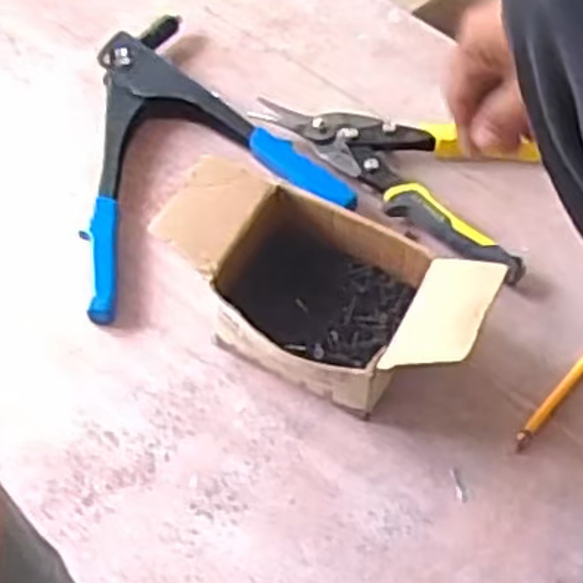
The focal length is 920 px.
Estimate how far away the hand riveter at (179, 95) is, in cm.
72.1
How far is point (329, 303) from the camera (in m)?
0.56
